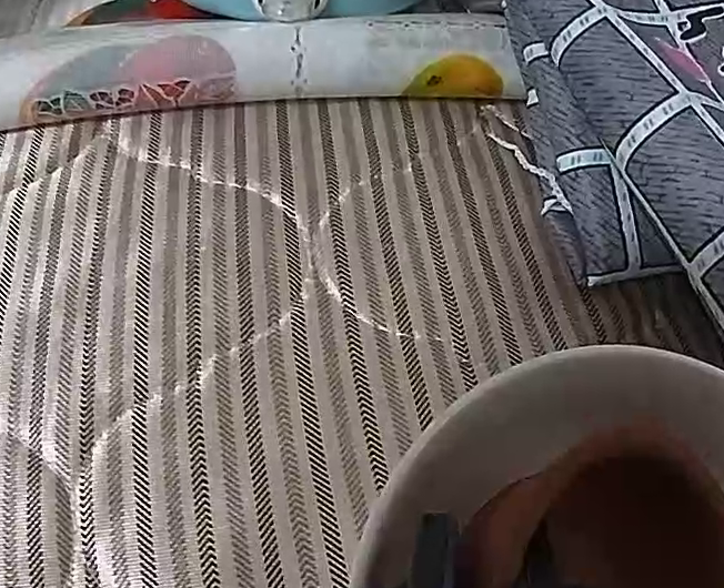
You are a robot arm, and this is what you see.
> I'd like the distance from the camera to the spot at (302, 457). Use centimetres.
I'd estimate 17.8 cm.
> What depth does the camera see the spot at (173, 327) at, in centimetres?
19.7 cm, roughly.
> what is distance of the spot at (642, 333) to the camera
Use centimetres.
Somewhere near 21.5 cm.
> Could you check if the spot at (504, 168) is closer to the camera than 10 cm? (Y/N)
N
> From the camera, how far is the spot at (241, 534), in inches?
Somewhere near 6.5 in.
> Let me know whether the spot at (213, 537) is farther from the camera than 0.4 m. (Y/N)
N
